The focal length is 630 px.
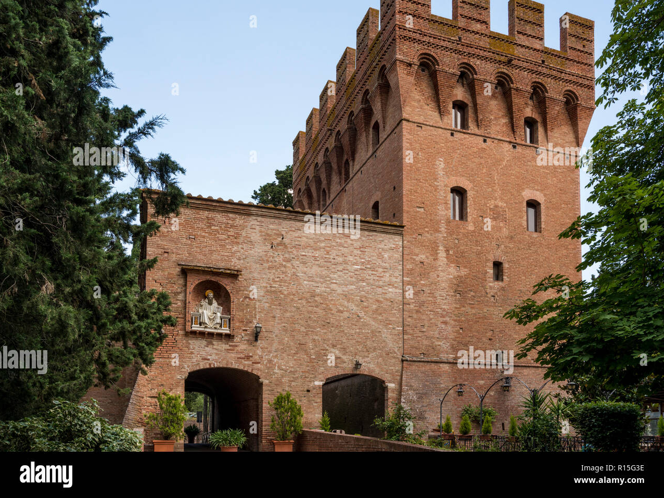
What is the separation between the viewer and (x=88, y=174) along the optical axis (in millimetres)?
11578

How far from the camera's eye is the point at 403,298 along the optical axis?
21.0 m

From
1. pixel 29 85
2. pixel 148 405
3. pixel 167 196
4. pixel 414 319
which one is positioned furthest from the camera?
pixel 414 319

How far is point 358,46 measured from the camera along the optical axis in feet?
89.2

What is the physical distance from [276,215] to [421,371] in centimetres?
691

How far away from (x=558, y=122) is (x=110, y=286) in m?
19.3

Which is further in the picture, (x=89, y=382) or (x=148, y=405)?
(x=148, y=405)

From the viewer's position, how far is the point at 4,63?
10609 mm

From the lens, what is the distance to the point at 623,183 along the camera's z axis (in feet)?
41.7

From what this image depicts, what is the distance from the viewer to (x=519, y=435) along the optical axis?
15.9 metres

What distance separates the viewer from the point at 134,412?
17078mm

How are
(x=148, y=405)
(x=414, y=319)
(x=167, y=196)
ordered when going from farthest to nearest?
(x=414, y=319), (x=148, y=405), (x=167, y=196)

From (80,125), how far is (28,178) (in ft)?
5.33

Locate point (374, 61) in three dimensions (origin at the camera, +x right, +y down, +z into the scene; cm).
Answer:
(165, -728, 2462)

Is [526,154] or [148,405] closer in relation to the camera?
[148,405]

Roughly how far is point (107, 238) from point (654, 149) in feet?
38.2

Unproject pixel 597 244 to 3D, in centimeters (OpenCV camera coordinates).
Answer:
(588, -10, 1404)

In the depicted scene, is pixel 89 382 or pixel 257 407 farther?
pixel 257 407

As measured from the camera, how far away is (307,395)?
19.3m

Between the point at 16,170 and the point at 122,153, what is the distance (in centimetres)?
240

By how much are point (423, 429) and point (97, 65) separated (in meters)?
14.1

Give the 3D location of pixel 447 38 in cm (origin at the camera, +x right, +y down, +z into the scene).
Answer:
(427, -777, 2337)

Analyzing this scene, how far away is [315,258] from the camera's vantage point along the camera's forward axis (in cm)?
2033
